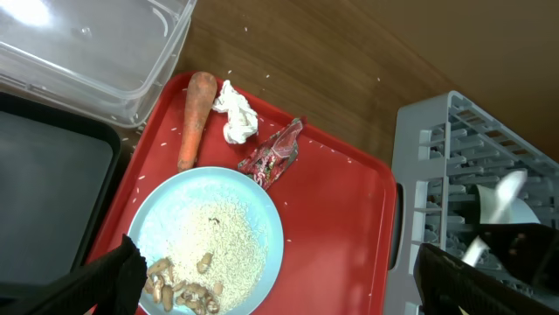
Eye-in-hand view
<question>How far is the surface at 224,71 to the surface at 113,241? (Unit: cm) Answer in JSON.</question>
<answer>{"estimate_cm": 25.8}</answer>
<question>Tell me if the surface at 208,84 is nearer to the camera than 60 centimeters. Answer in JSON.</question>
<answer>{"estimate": true}</answer>
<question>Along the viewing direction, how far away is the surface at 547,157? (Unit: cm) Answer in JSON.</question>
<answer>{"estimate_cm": 60.5}</answer>
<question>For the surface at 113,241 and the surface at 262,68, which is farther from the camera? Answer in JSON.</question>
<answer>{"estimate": "surface at 262,68"}</answer>
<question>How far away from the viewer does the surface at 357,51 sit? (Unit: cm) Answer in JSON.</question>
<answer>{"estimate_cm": 54.4}</answer>
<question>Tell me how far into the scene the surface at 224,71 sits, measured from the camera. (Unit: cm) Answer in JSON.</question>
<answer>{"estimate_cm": 40.7}</answer>
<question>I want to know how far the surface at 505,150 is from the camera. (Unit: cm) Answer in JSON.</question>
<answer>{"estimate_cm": 59.7}</answer>
